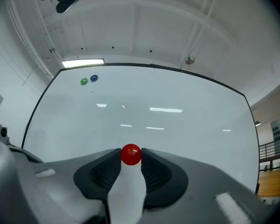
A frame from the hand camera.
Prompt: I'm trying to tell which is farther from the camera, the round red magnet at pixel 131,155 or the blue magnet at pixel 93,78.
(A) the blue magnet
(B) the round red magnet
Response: A

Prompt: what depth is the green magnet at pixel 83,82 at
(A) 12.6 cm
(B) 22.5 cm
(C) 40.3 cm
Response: B

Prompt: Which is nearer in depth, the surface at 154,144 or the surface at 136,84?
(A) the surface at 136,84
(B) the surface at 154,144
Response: B

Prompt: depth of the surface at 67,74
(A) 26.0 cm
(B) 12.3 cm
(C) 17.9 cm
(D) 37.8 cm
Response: A

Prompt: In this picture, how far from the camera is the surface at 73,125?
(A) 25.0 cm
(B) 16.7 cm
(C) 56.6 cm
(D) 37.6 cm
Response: B

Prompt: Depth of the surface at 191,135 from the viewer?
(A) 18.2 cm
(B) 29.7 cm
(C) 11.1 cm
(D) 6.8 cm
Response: A

